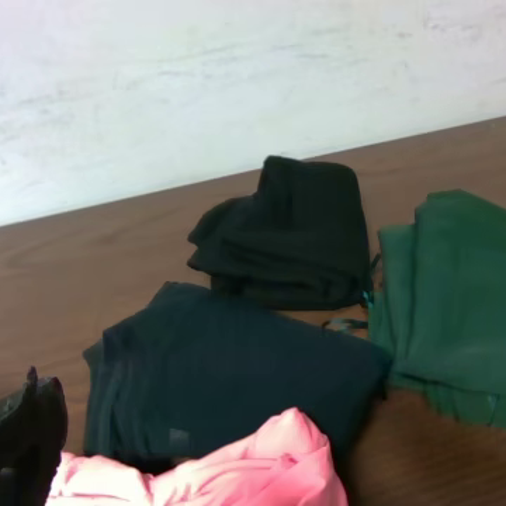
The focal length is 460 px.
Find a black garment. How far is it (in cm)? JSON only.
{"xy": [281, 253], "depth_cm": 34.3}
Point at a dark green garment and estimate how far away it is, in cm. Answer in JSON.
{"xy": [487, 322], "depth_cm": 26.2}
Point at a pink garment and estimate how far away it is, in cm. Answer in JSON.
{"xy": [271, 468], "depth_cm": 20.7}
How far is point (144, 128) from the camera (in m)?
0.577
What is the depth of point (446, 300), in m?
0.273
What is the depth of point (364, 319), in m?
0.343
